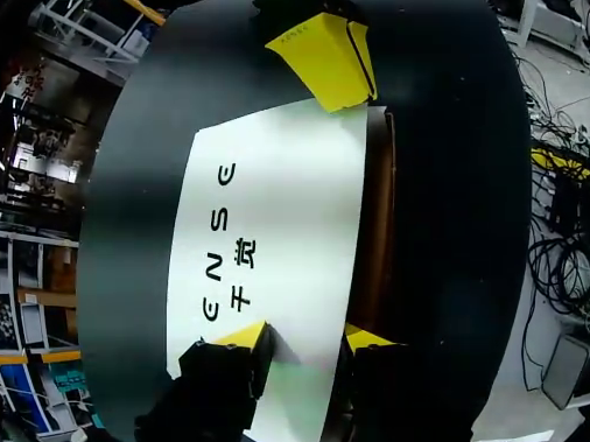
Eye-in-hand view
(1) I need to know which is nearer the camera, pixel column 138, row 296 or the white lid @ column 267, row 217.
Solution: white lid @ column 267, row 217
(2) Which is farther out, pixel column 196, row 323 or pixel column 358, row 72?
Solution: pixel column 196, row 323
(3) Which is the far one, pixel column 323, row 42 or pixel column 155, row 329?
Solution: pixel column 155, row 329
